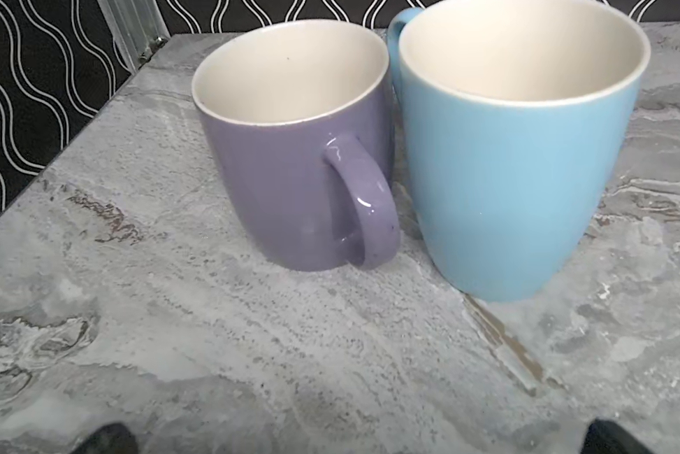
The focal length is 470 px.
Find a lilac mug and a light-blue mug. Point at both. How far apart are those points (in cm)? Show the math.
Lilac mug: at (290, 91), depth ≈ 25.4 cm
Light-blue mug: at (518, 68), depth ≈ 20.7 cm
Difference in the image plane ≈ 10.8 cm
Depth difference = 25.4 − 20.7 = 4.7 cm
Straight-line distance = √(difference in the image plane² + depth difference²) = √(10.8² + 4.7²) = 11.8 cm
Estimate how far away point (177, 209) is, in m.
0.28
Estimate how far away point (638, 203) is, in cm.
24.5
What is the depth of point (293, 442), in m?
0.17
